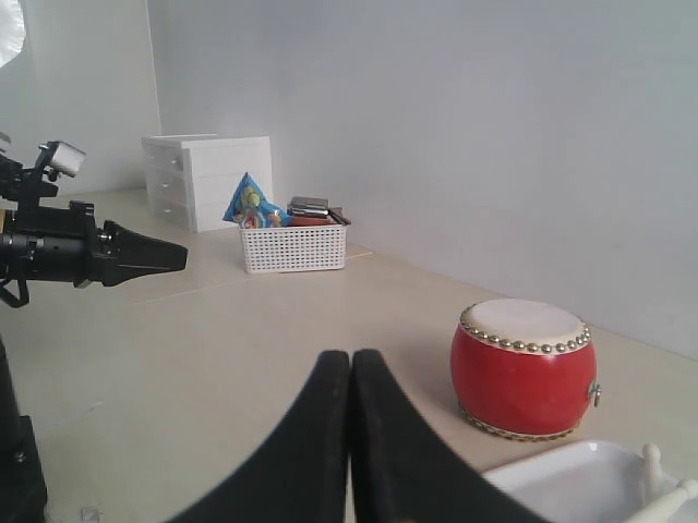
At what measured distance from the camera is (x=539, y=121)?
2.683ft

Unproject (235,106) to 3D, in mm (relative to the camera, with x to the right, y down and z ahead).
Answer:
(-360, -433, 1736)

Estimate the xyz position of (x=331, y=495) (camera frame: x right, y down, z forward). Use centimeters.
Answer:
(-0.2, 3.1, 6.6)

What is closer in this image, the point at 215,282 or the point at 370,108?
the point at 215,282

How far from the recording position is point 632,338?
2.460 ft

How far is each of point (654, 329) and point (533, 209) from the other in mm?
240

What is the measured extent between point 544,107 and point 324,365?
79.4 cm

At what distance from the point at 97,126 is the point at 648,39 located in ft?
7.003

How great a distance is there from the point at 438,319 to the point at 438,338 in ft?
0.231

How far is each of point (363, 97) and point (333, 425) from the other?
113.3 centimetres

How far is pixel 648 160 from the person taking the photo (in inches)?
27.39

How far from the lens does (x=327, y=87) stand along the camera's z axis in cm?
127.5

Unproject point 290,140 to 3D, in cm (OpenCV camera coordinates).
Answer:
(-15.3, -27.4, 146.5)

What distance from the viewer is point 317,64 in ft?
4.246

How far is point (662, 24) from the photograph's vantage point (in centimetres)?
65.6

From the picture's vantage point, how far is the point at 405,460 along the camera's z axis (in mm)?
75

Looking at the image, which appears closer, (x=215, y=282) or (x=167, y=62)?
(x=215, y=282)

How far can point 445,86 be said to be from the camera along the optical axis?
3.159 feet

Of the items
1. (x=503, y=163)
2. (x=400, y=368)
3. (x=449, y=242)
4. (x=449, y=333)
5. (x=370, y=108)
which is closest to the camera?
(x=400, y=368)

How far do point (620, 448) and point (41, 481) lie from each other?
0.505 m

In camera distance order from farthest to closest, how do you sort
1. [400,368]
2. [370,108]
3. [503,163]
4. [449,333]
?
[370,108] → [503,163] → [449,333] → [400,368]

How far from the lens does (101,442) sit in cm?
53.2

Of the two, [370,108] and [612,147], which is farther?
[370,108]
